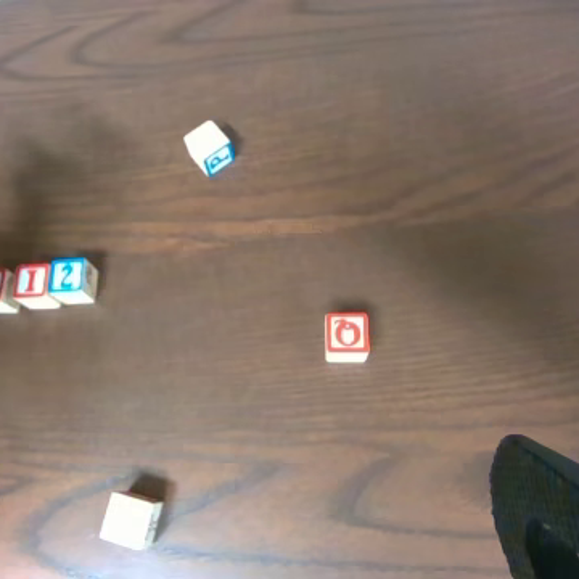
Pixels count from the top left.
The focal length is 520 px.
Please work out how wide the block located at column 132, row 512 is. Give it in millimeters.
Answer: 35
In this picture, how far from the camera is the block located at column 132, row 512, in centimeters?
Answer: 35.7
